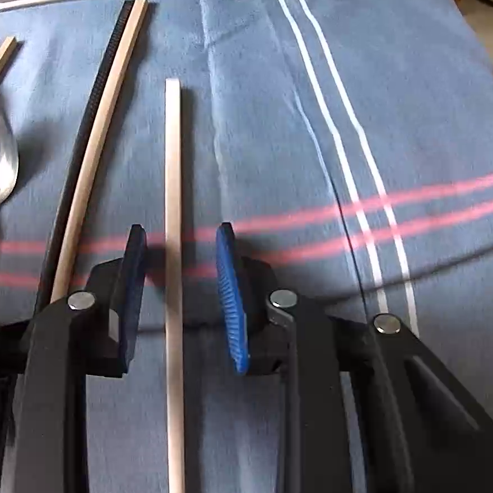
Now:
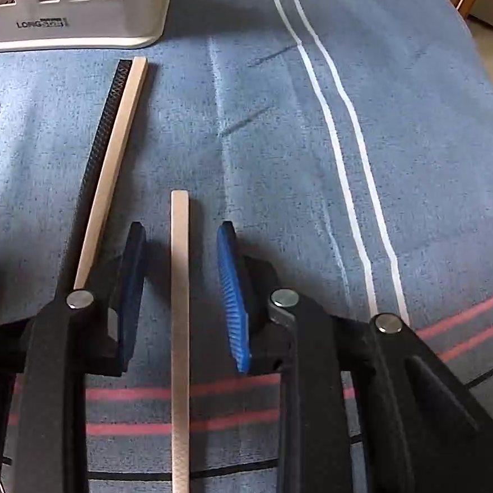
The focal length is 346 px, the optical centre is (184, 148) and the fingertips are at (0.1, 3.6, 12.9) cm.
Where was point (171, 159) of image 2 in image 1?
[167, 62]
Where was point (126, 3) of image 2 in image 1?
out of view
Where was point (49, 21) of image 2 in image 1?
out of view
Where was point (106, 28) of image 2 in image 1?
out of view
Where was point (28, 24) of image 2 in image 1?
out of view
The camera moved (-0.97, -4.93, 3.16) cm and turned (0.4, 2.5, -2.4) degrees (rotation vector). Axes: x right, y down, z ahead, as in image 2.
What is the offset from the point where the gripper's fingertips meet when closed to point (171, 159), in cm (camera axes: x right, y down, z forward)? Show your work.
Match in image 1: (167, 62)
Lens distortion: small
Corrected for the turn = (167, 62) rotated by (-0.4, -2.5, 2.4) degrees = (155, 63)
Shift in y = 63 - 159 = -96 px
Pixels from centre = 63 - 148 = -85 px
Depth = (focal length * move down - pixels from centre * move ahead) / shift = (346 * (-4.93) - (-85) * 3.16) / (-96) = (-1705.78 - (-268.6)) / (-96) = -1437.18 / (-96) = 15.0 cm
Right of the camera = (x - centre x) * depth / focal length = (171 - 184) * 15.0 / 346 = -0.6 cm
Down from the camera = (y - centre y) * depth / focal length = (159 - 148) * 15.0 / 346 = 0.5 cm
From the fingertips = (right, down, depth) - fingertips = (-0.6, 0.5, 15.0) - (0.1, 3.6, 12.9) = (-0.7, -3.1, 2.1) cm
Between the fingers? no
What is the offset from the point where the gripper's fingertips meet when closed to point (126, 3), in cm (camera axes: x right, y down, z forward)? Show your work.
Match in image 1: out of view, so can't triangulate
Depth by eye ~ 16.0 cm
Right of the camera ~ -2.9 cm
Down from the camera ~ -7.2 cm
From the fingertips = (right, down, depth) - fingertips = (-2.9, -7.2, 16.0) - (0.1, 3.6, 12.9) = (-3.0, -10.8, 3.1) cm
Between the fingers? no
